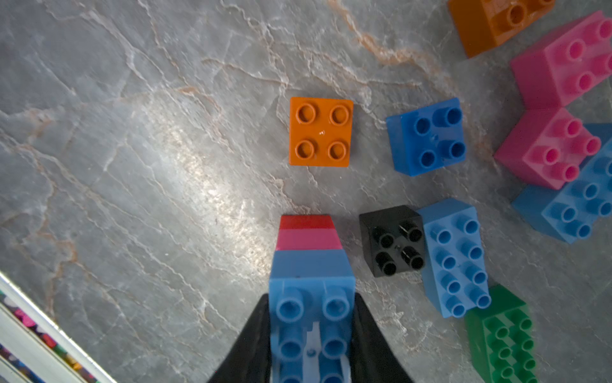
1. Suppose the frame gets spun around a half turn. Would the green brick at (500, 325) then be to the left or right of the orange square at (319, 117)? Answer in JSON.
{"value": "left"}
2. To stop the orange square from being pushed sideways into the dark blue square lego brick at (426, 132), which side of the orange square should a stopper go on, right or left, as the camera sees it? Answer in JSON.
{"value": "right"}
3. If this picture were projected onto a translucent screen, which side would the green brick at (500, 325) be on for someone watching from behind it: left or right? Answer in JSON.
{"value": "left"}
